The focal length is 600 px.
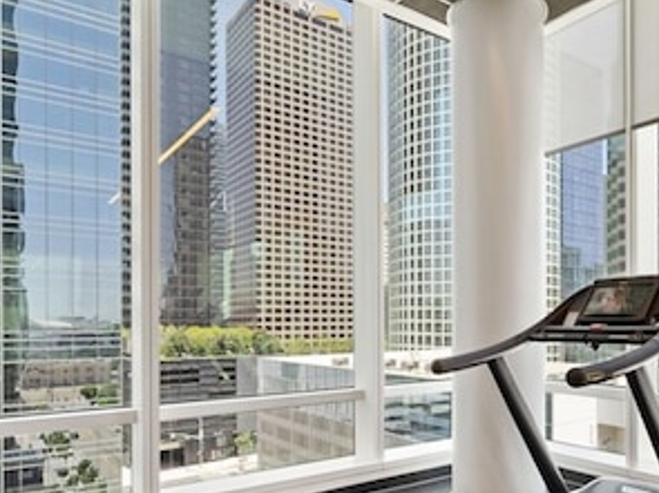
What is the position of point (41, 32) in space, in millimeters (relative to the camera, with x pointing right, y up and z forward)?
(-1578, 1174, 3932)

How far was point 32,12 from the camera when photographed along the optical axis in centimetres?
394

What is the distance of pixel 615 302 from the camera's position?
3062mm

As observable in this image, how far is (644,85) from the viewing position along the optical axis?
4086 millimetres

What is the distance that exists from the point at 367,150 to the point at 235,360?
1.84 m

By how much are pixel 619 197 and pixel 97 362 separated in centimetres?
371

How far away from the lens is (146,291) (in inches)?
151

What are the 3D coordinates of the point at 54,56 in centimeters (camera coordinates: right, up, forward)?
(-152, 105, 395)

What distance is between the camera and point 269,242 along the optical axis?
442 centimetres

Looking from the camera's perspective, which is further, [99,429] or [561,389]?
[561,389]

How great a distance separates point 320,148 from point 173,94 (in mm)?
1054

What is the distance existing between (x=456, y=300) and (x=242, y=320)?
1.49 m

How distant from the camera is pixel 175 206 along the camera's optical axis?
413 cm

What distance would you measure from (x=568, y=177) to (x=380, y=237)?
1632mm

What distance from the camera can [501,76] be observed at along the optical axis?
3905 millimetres

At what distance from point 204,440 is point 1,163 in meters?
1.97

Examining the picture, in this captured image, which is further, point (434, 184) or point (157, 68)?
point (434, 184)

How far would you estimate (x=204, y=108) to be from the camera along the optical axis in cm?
432

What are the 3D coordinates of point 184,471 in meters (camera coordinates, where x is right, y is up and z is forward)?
(-0.90, -1.46, 3.87)

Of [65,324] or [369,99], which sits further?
[369,99]

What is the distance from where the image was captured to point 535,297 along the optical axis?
3.79m
